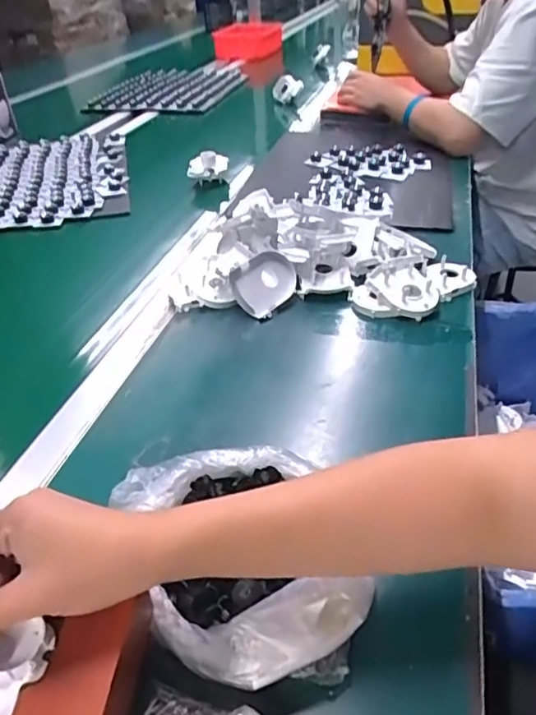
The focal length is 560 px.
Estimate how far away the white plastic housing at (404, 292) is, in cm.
69.2
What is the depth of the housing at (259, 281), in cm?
69.4
